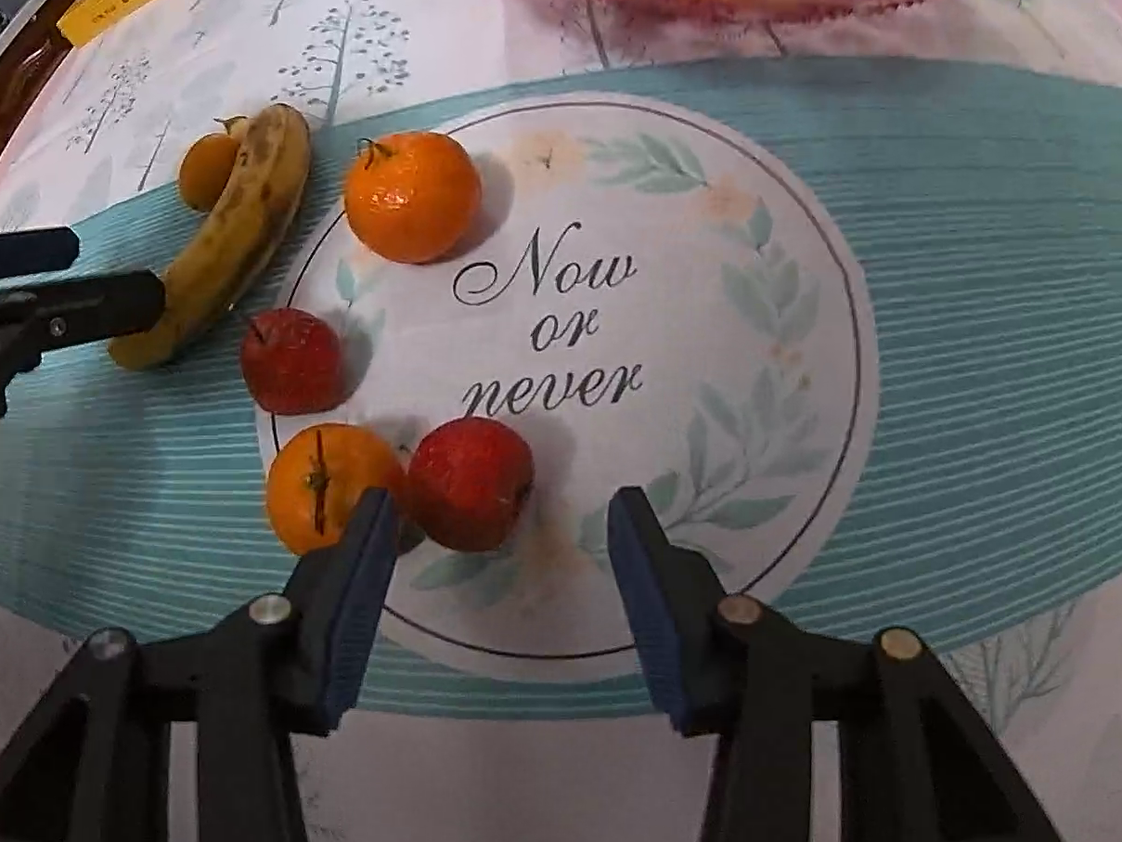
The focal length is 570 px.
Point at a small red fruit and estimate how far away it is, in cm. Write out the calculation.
Position in the image: (470, 481)
Opposite edges: (441, 546), (492, 419)
Apparent span = √((492 − 441)² + (546 − 419)²) = 137 px
Physical span ≈ 3.3 cm
Depth = focal length × physical span ÷ apparent span = 570 × 3.3 ÷ 137 = 13.7 cm
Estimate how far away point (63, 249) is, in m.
0.18
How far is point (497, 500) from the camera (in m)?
0.13
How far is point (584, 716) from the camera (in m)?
0.12
